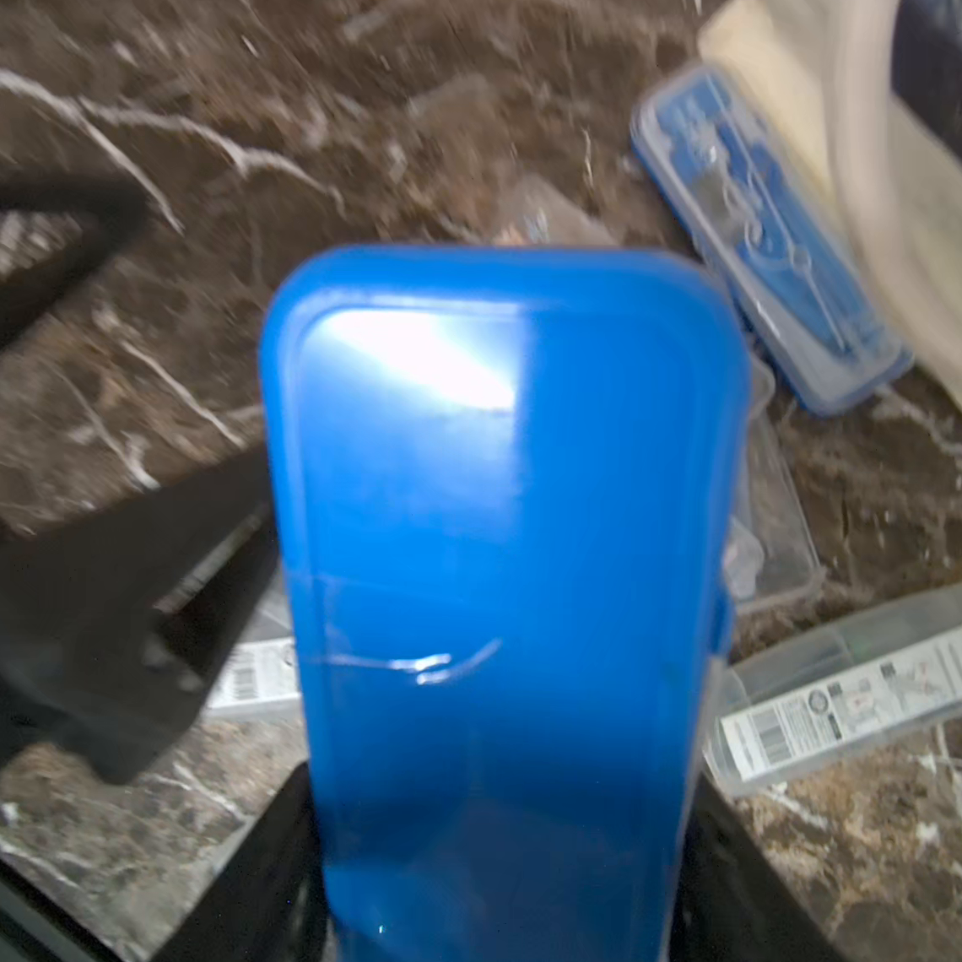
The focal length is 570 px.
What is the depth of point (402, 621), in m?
0.063
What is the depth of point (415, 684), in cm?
6.5
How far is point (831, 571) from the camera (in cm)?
24.9
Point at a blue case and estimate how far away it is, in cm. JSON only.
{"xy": [707, 148], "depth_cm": 25.4}
